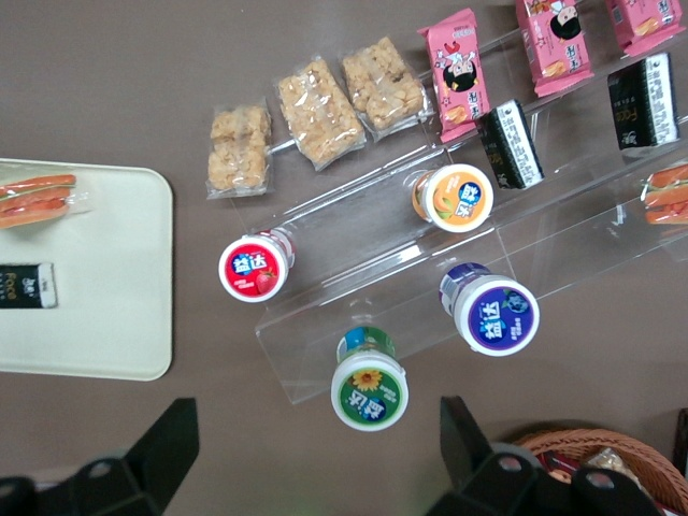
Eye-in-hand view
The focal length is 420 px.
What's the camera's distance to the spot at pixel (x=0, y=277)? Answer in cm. 48.5 centimetres
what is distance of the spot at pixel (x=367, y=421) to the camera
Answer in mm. 294 millimetres
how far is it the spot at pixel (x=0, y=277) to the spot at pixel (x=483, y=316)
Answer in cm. 54.3 centimetres
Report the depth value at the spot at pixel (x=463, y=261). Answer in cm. 36.1 centimetres
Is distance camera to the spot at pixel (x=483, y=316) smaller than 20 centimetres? no
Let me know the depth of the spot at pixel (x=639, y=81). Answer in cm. 34.8 centimetres
